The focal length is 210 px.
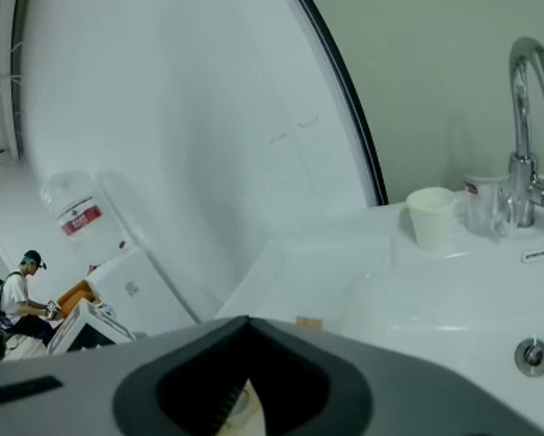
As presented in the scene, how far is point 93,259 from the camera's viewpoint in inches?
30.53

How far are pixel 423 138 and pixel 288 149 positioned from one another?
0.31m

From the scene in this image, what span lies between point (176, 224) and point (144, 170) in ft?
0.72

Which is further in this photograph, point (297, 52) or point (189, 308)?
point (189, 308)

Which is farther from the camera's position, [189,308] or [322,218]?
[189,308]

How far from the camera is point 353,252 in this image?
383 millimetres

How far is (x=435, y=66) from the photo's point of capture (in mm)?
324

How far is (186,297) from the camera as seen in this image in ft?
3.35

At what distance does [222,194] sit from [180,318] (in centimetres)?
82.8

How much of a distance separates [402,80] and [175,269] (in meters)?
1.05

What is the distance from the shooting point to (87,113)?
65.5 centimetres

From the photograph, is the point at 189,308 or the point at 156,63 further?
the point at 189,308

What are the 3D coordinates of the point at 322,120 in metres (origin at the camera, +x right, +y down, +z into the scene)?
(0.091, -0.174, 0.356)

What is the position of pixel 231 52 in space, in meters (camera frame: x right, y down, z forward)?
(-0.078, -0.328, 0.353)

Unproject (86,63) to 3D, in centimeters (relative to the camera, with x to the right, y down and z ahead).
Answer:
(-69.0, -58.2, 52.4)

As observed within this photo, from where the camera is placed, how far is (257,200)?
1.671 feet

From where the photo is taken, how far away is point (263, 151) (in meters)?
0.44

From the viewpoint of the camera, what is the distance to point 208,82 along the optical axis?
40.5 centimetres

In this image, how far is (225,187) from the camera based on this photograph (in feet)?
1.75

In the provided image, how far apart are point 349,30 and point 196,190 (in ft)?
1.83

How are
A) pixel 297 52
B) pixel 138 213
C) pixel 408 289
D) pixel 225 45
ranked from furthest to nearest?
pixel 138 213 > pixel 225 45 > pixel 297 52 > pixel 408 289

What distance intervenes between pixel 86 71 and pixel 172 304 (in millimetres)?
1116

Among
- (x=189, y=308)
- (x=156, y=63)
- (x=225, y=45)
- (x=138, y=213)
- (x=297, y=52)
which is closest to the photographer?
(x=297, y=52)
